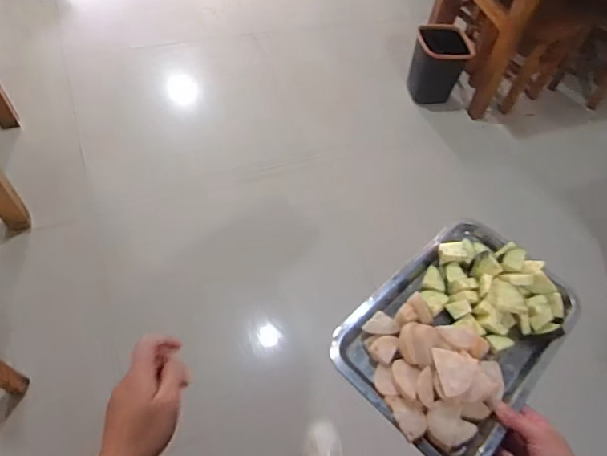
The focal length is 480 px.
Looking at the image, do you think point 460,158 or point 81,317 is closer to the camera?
point 81,317

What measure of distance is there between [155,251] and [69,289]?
0.256 metres

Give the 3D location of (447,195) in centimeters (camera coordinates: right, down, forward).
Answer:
(67.5, -15.1, 217.3)

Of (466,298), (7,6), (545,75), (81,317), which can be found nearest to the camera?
(466,298)

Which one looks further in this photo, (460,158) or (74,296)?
(460,158)

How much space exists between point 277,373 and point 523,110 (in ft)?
4.991

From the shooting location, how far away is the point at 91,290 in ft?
4.835

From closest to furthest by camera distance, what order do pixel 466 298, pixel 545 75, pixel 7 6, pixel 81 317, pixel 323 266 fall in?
1. pixel 466 298
2. pixel 81 317
3. pixel 323 266
4. pixel 545 75
5. pixel 7 6

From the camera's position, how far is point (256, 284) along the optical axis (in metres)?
1.670

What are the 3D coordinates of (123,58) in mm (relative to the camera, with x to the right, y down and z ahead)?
(-750, -719, 2119)

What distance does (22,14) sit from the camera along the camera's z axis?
7.423 feet

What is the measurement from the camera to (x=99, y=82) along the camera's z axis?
6.688ft

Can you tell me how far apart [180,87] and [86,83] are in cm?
37.7

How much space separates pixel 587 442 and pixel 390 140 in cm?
146.9

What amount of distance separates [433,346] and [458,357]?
0.106ft

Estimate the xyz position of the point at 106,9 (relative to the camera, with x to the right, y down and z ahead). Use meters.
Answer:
(-0.875, -0.984, 2.256)

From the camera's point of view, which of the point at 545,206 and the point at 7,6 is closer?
the point at 545,206

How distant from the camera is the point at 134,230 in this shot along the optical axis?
1.588 meters

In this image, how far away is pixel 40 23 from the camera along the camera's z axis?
220.6 centimetres

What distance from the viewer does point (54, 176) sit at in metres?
1.605

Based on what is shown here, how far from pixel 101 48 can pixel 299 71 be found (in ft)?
2.817

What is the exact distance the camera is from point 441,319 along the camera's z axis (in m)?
0.601

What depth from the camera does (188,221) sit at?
1.645m
